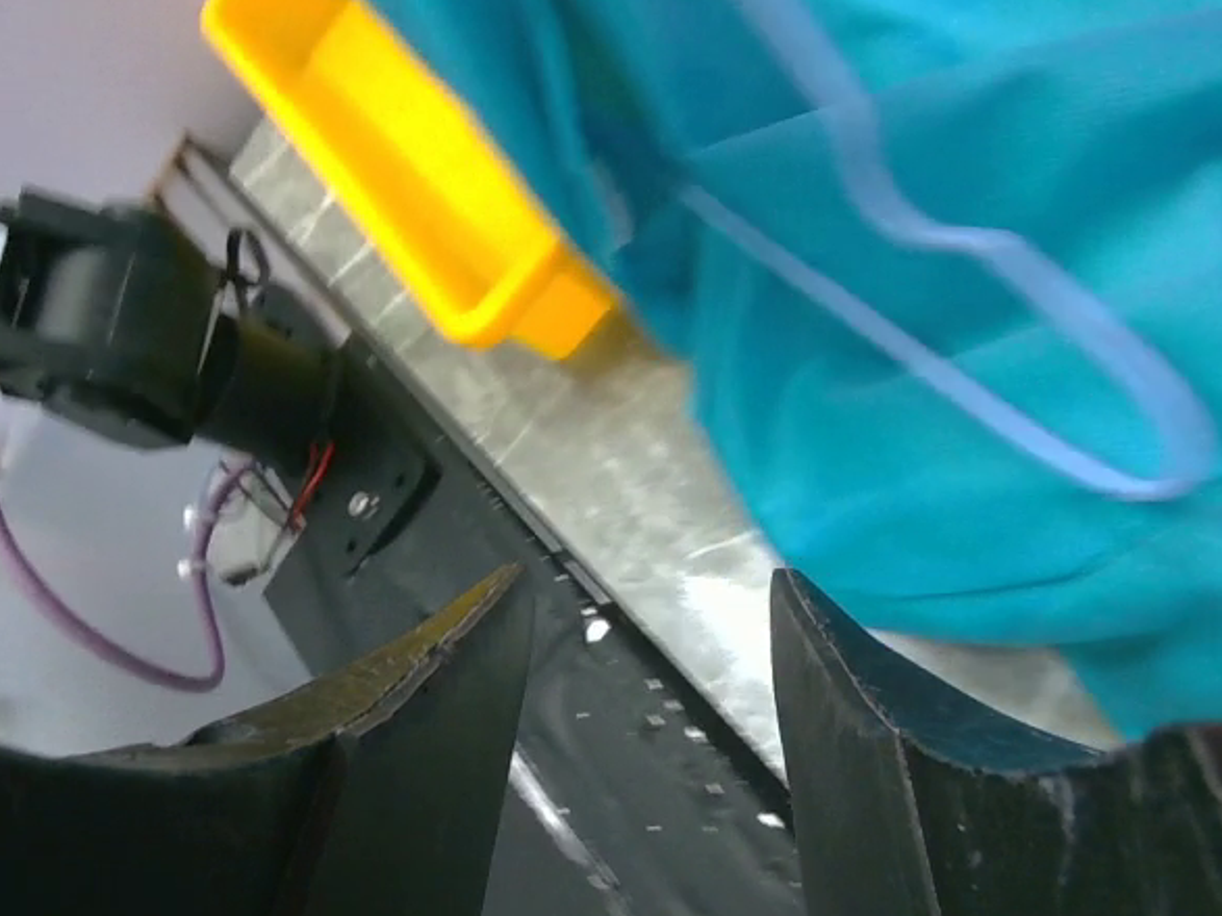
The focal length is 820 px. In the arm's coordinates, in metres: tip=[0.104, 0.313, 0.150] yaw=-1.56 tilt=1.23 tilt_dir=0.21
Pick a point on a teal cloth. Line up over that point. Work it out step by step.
Teal cloth: at (1139, 134)
Spot straight below the gripper: (875, 658)
Gap right in the picture ≈ 0.093 m
Gap up in the picture ≈ 0.107 m
Picture right, in the arm's axes = (cos(yaw), sin(yaw)) = (cos(-1.56), sin(-1.56)) = (0.011, -1.000)
Picture up, in the arm's axes = (-sin(yaw), cos(yaw)) = (1.000, 0.011)
Move = gap right · picture right + gap up · picture up = 0.093 · (0.011, -1.000) + 0.107 · (1.000, 0.011) = (0.108, -0.092) m
New position = tip + move = (0.104, 0.313) + (0.108, -0.092) = (0.212, 0.221) m
Distance to move = √(0.108² + (-0.092)²) = 0.142 m
Lined up already (within 0.02 m)? 0.142 ≥ 0.02, so no
